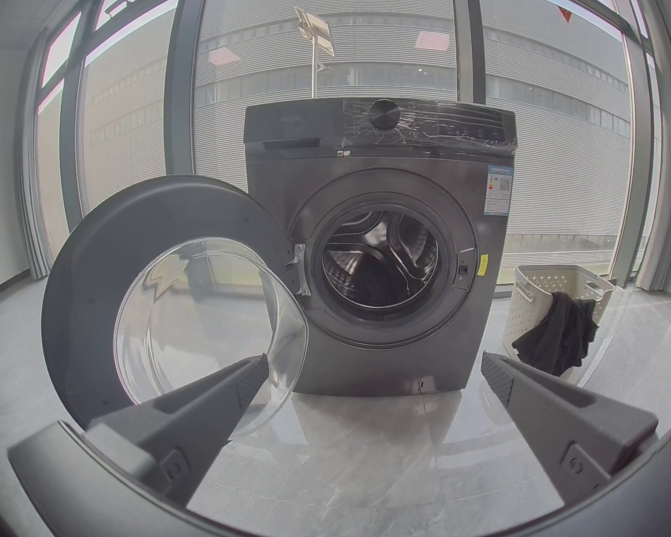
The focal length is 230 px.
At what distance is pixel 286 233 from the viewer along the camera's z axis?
506 mm

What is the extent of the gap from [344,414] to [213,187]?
708 millimetres

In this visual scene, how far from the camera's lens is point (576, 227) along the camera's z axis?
95.9 cm

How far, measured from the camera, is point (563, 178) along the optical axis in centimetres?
85.1

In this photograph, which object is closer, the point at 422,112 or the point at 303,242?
the point at 422,112

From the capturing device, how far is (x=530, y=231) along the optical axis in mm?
1021

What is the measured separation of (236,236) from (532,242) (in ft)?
4.91

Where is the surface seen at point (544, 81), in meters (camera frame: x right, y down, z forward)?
(1.094, -0.987, 0.644)

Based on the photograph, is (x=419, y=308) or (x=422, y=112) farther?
(x=419, y=308)

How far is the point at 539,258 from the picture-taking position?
42.70 inches

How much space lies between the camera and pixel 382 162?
41.4cm

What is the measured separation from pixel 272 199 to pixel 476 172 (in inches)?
17.41

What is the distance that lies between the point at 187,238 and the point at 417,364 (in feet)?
2.08

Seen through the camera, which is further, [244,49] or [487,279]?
[244,49]

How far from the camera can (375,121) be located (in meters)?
0.38

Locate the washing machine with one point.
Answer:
[386,248]

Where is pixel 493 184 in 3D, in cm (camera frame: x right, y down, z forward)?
(33.5, -17.7, 39.6)

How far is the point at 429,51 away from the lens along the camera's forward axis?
0.74 meters
